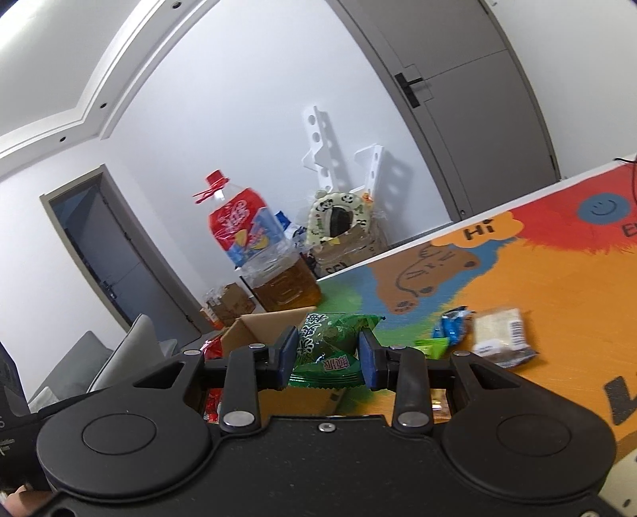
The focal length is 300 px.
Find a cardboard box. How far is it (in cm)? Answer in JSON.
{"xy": [357, 245], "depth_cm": 176.7}
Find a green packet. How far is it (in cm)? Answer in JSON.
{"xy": [326, 352], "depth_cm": 13.1}
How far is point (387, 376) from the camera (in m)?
0.09
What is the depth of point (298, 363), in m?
0.13
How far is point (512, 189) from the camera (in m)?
1.62
